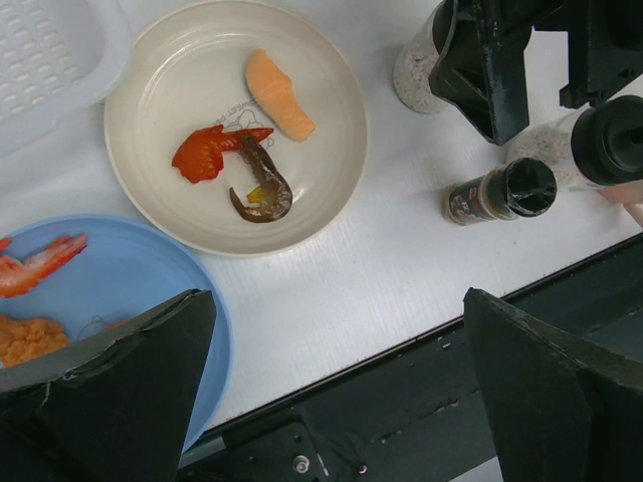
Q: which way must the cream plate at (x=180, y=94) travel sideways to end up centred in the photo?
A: Right
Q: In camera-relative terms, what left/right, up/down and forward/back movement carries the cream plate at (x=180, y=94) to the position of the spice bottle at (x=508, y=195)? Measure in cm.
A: Right: 23.8 centimetres, down: 8.5 centimetres and back: 5.3 centimetres
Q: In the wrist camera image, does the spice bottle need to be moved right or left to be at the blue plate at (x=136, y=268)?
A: Left
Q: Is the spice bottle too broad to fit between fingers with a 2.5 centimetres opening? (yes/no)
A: Yes
